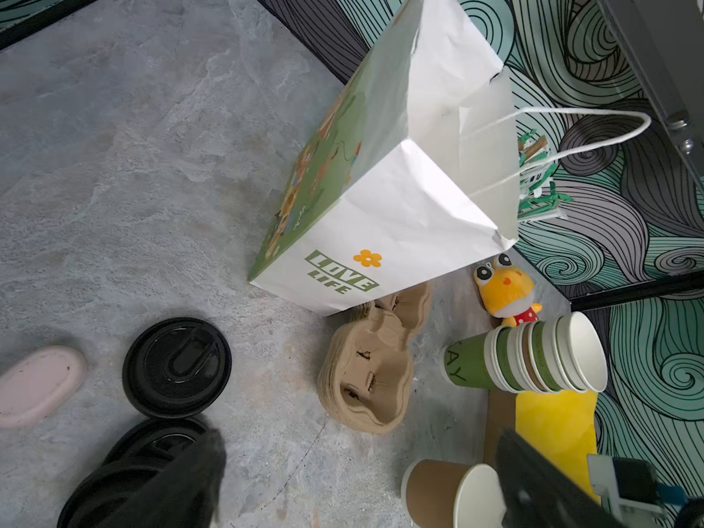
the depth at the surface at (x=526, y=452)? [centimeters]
8 centimeters

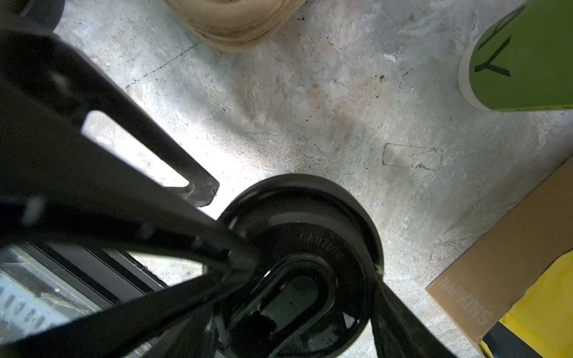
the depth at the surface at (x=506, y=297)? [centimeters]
15 centimeters

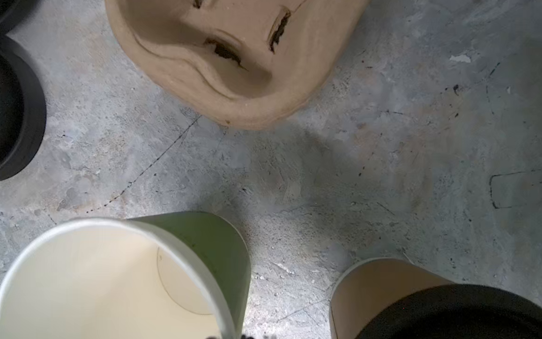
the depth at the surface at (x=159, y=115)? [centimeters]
20 centimeters

